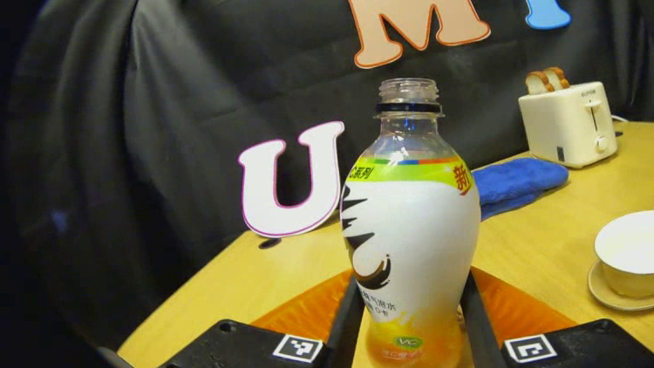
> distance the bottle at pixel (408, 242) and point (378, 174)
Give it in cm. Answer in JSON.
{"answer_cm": 2.9}
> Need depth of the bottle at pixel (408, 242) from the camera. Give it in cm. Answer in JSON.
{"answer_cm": 9.1}
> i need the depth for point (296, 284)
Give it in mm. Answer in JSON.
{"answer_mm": 363}
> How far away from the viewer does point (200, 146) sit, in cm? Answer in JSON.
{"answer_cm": 69.7}
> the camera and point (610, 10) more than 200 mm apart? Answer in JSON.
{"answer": true}
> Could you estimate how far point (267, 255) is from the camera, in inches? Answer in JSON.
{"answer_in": 20.1}
